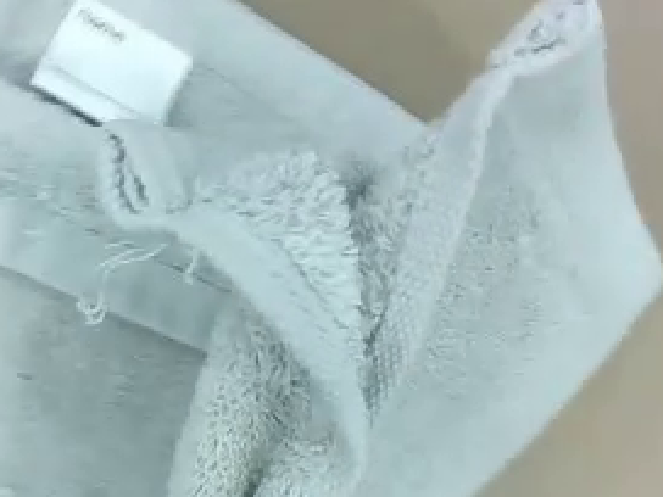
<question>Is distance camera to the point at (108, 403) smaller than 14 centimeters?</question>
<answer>nope</answer>
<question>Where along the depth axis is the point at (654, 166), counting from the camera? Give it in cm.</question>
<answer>roughly 25.7 centimeters</answer>
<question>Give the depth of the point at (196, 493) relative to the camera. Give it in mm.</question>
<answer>roughly 134 millimeters</answer>
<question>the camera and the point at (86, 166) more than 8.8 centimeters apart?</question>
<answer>yep</answer>
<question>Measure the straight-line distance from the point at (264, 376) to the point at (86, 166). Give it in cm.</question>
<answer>roughly 9.1 centimeters</answer>
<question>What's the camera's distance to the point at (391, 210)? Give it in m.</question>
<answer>roughly 0.145 meters</answer>
